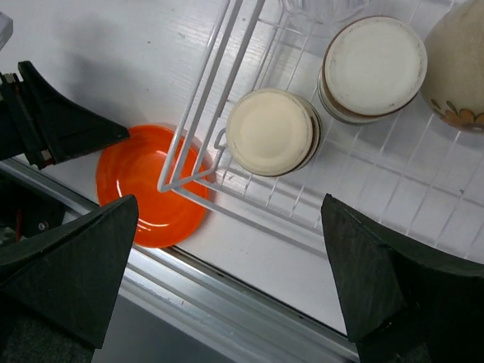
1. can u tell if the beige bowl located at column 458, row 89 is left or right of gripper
Right.
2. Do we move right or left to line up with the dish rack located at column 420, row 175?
Right.
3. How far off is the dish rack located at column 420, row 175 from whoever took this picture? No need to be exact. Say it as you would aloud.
Thirty-three centimetres.
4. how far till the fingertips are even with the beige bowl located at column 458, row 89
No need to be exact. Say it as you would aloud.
Eleven centimetres.
